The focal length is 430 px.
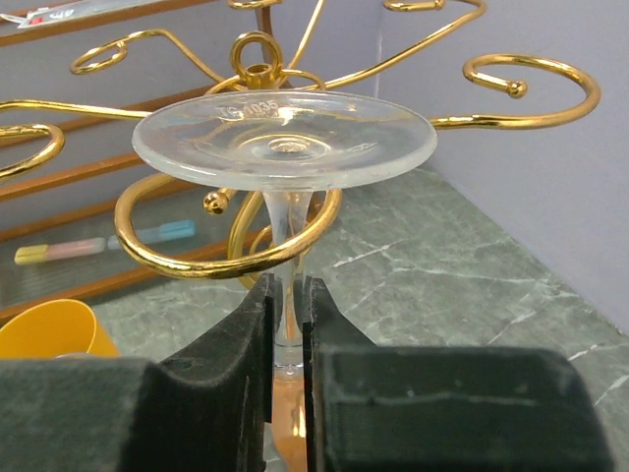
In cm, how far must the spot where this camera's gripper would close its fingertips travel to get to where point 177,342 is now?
37.7

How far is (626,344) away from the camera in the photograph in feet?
1.398

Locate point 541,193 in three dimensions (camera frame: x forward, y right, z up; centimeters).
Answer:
(48.7, 25.9, 4.9)

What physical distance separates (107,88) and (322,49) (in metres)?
0.330

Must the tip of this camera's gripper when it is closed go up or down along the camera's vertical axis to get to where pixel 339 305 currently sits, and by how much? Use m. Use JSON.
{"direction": "down", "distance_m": 0.062}

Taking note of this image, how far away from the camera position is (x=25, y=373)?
3.3cm

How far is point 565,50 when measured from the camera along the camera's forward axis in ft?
1.318

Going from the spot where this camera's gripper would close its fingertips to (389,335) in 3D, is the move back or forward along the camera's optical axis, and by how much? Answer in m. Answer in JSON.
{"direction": "forward", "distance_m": 0.311}

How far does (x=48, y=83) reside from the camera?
0.536m

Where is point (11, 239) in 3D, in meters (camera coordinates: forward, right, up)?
(0.625, -0.451, -0.005)

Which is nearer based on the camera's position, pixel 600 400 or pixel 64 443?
pixel 64 443

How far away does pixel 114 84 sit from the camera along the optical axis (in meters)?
0.571

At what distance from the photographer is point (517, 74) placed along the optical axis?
464mm

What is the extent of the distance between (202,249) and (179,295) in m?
0.068

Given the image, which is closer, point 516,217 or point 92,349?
point 92,349

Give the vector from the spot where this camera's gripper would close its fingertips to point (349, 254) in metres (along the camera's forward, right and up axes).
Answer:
(0.402, 0.051, -0.005)

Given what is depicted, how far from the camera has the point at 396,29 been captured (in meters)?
0.656

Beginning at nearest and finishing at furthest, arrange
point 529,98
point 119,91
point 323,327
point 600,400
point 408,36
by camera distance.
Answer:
point 323,327 → point 600,400 → point 529,98 → point 119,91 → point 408,36

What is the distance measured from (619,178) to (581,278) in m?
0.126

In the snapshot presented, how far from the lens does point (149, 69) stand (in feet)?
1.901

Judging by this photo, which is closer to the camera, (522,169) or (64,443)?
(64,443)

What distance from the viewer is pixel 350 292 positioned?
0.507 meters

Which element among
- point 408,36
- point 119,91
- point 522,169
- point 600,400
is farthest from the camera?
point 408,36

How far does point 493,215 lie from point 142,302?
46.9 cm

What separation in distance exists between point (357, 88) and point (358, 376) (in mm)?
766

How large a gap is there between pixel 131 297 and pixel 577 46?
0.556m

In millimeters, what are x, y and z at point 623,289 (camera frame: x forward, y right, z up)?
(426, 310, -54)
